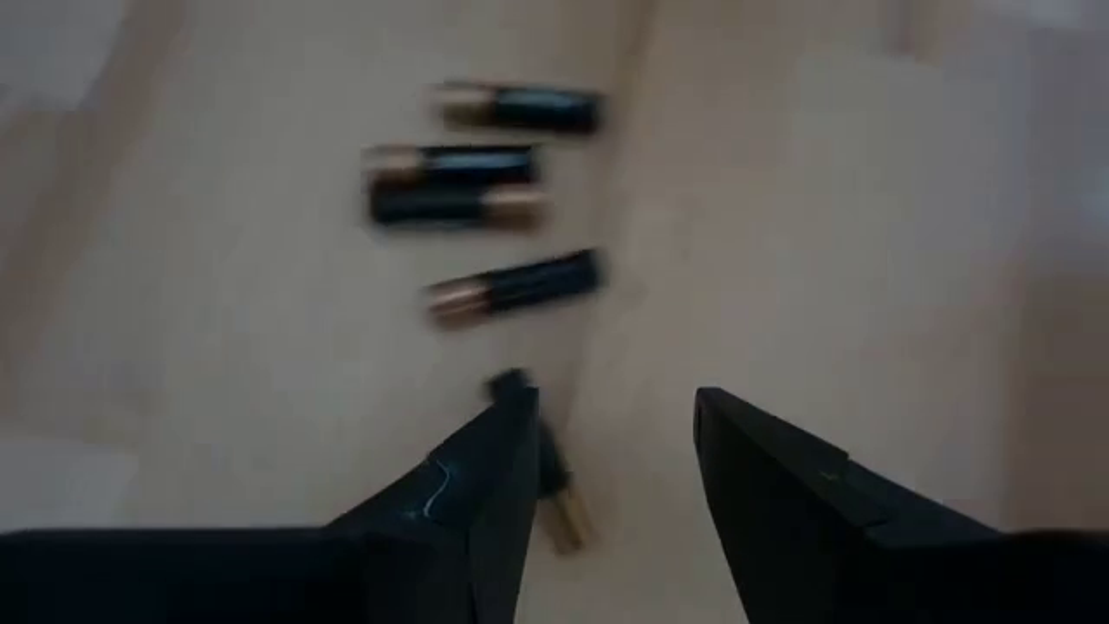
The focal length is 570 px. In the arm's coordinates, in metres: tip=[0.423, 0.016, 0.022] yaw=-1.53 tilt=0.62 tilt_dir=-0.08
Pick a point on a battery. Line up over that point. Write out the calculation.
Battery: at (558, 503)
Where the gripper would land: (592, 422)
Offset right in the image ≈ -0.008 m
Offset up in the image ≈ -0.019 m
Image right, in the arm's axes = (cos(yaw), sin(yaw)) = (cos(-1.53), sin(-1.53)) = (0.041, -0.999)
Image up, in the arm's axes = (-sin(yaw), cos(yaw)) = (0.999, 0.041)
Move = offset right × image right + offset up × image up = -0.008 × (0.041, -0.999) + (-0.019) × (0.999, 0.041) = (-0.019, 0.007) m
Goal = tip + move = (0.423, 0.016) + (-0.019, 0.007) = (0.404, 0.023) m
Length of the move = √((-0.019)² + 0.007²) = 0.02025 m
Lined up before moving (within 0.02 m)? 0.02025 ≥ 0.02, so no
